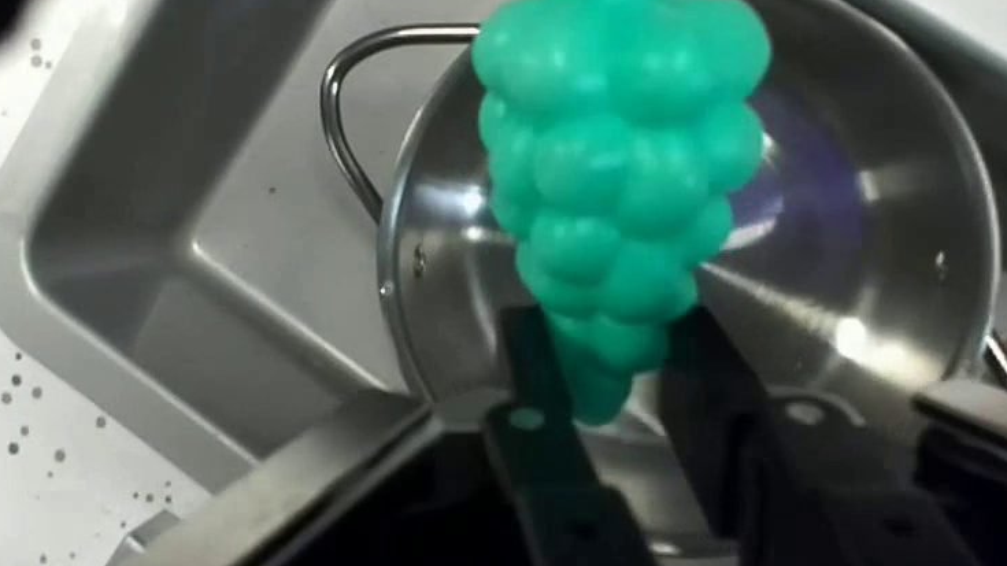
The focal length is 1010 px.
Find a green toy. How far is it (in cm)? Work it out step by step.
Pixel: (618, 59)
Edges: (479, 36), (717, 250)
Apparent size = √((717 − 479)² + (250 − 36)²) = 320 px
Actual size ≈ 4.8 cm
Distance = focal length × actual size / apparent size = 1010 × 4.8 / 320 = 15.2 cm
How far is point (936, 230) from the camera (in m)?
0.203
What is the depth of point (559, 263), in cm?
15.0
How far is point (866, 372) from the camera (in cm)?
21.0
